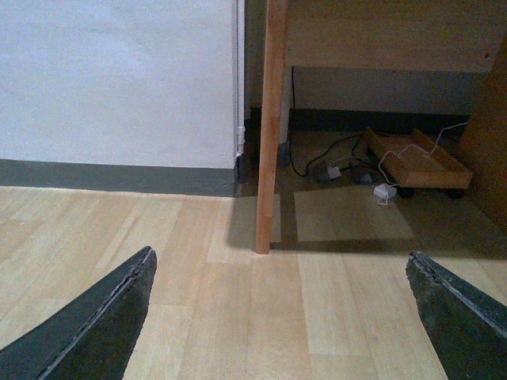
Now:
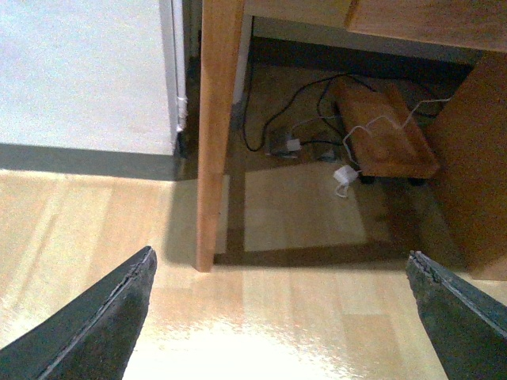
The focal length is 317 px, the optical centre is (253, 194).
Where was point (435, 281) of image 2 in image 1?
on the gripper
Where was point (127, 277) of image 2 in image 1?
on the gripper
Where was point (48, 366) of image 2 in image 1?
on the gripper
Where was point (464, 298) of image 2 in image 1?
on the gripper
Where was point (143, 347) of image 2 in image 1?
out of view
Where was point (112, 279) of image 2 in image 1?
on the gripper
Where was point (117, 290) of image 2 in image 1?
on the gripper
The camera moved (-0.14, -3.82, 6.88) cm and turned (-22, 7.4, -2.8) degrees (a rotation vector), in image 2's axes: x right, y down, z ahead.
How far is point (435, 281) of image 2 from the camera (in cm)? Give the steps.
Match in image 1: it moves with the camera, so can't triangulate
Depth: about 8.7 cm
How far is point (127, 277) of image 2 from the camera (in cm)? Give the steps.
Match in image 1: it moves with the camera, so can't triangulate
Depth: about 8.2 cm
